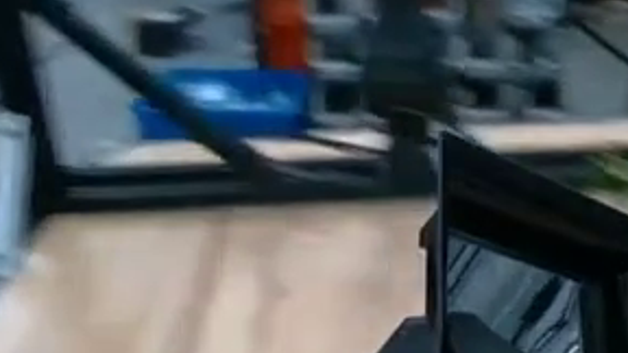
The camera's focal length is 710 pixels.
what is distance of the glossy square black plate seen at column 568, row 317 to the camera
around 130 millimetres
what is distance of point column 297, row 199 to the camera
around 703 millimetres
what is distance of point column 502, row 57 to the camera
around 2345 millimetres
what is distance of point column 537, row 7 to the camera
around 2248 millimetres
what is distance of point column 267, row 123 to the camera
around 2285 millimetres
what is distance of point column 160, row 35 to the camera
around 4139 millimetres
